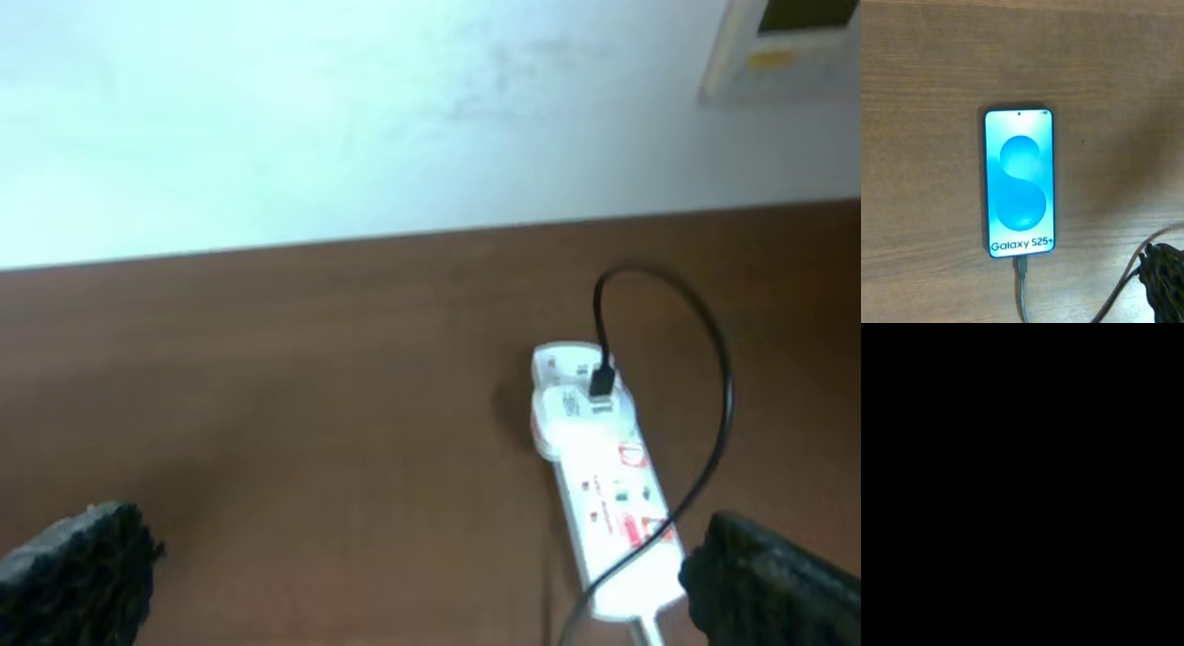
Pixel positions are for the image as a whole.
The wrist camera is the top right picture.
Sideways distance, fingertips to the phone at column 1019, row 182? 0.9 inches to the right
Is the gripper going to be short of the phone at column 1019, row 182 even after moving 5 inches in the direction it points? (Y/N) Y
